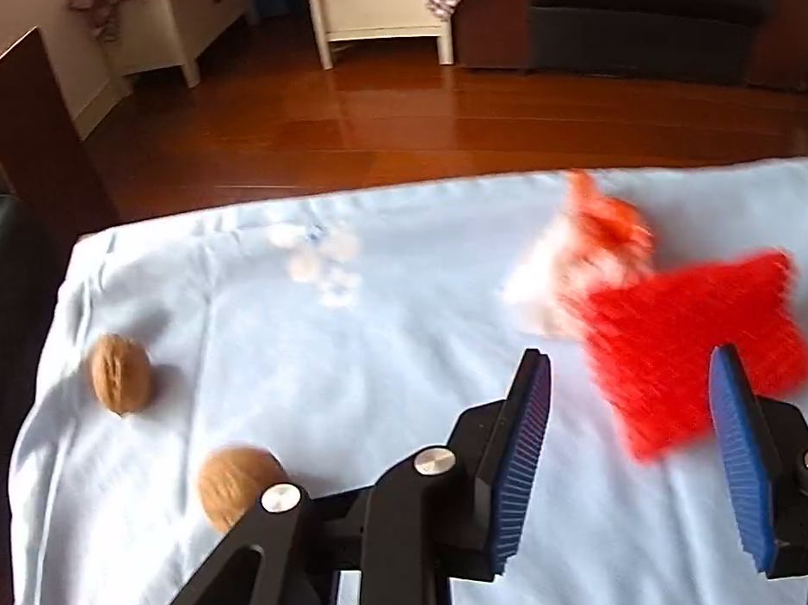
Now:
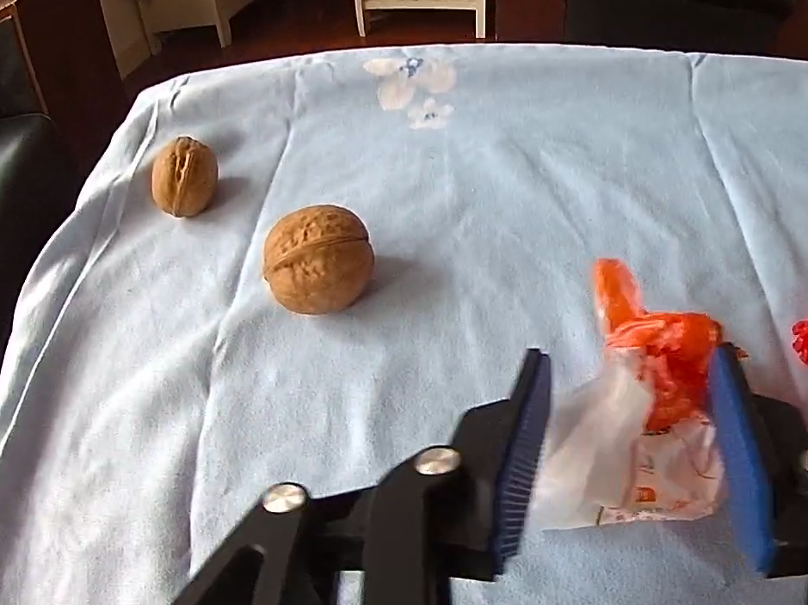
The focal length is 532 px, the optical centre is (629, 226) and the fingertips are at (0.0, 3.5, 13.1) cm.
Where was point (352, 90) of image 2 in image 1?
[261, 263]
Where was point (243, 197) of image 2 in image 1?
[176, 389]
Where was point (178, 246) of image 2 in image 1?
[130, 443]
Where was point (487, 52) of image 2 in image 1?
[392, 209]
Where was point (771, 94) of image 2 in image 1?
[711, 221]
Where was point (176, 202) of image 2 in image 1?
[118, 405]
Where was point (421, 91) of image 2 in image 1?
[327, 261]
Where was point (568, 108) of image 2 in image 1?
[477, 271]
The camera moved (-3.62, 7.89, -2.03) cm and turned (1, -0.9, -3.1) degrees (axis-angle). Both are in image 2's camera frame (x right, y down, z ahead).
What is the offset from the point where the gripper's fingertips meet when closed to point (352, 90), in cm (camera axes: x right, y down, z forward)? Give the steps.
Match in image 1: (261, 263)
Lens distortion: too large to triangulate
Estimated depth ≈ 23.2 cm
Right of the camera ≈ -13.8 cm
Down from the camera ≈ -6.8 cm
From the fingertips = (right, down, depth) - fingertips = (-13.8, -6.8, 23.2) - (0.0, 3.5, 13.1) = (-13.8, -10.3, 10.1) cm
If I closed now, would that point be between the fingertips? no
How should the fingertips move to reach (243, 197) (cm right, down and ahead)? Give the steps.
Match in image 1: (176, 389)
Lens distortion: too large to triangulate
Estimated depth ≈ 18.8 cm
Right of the camera ≈ -17.0 cm
Down from the camera ≈ -1.3 cm
From the fingertips = (right, down, depth) - fingertips = (-17.0, -1.3, 18.8) - (0.0, 3.5, 13.1) = (-17.0, -4.8, 5.7) cm
If I closed now, would that point be between the fingertips? no
